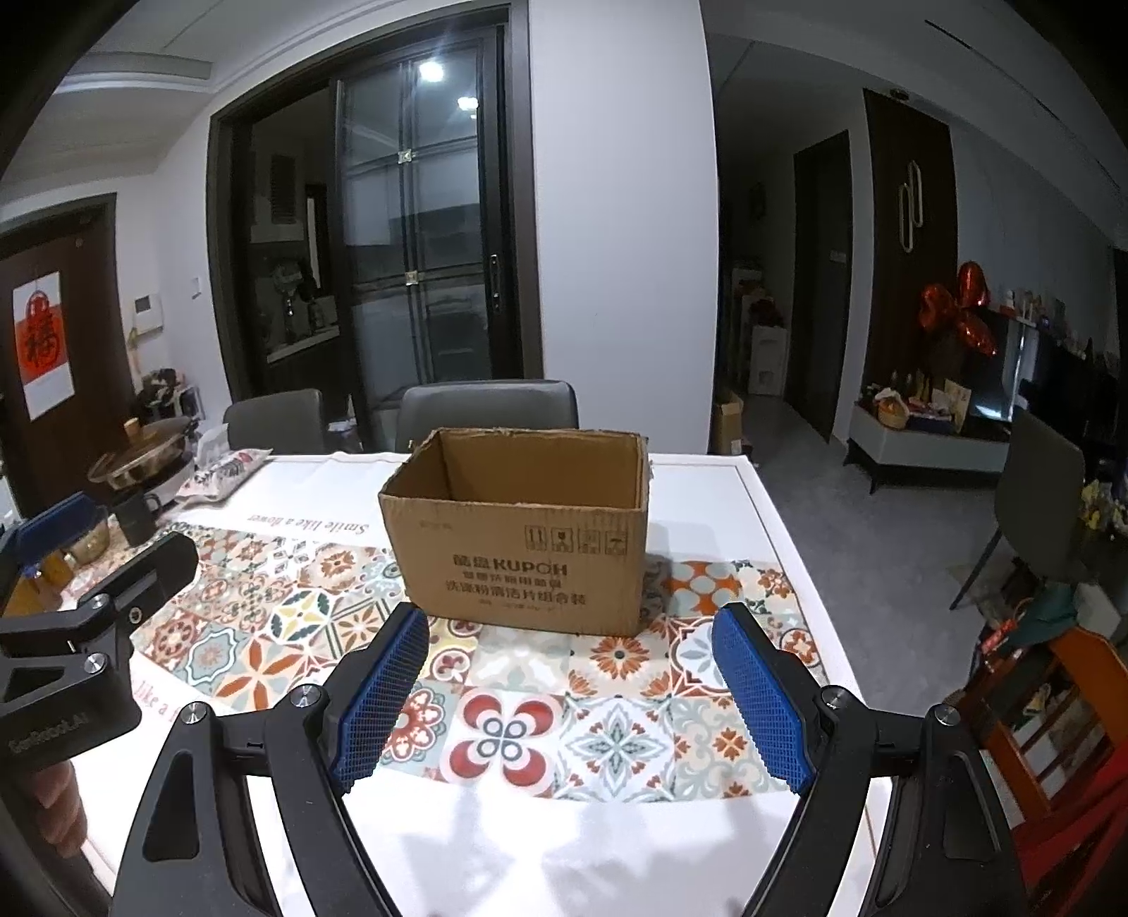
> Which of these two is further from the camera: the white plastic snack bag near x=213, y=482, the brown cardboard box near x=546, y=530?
the white plastic snack bag
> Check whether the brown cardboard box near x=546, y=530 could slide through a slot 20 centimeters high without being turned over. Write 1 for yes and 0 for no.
1
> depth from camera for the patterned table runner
around 32.1 centimeters
